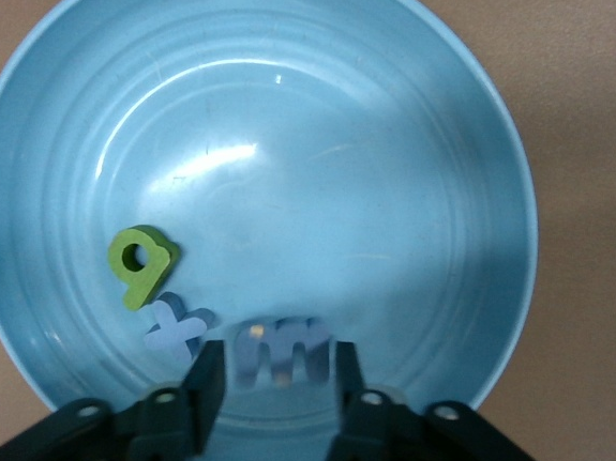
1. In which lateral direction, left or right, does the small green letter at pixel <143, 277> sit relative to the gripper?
left
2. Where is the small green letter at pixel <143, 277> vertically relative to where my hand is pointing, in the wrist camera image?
up: 4.1 cm
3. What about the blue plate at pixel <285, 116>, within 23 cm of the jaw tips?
yes
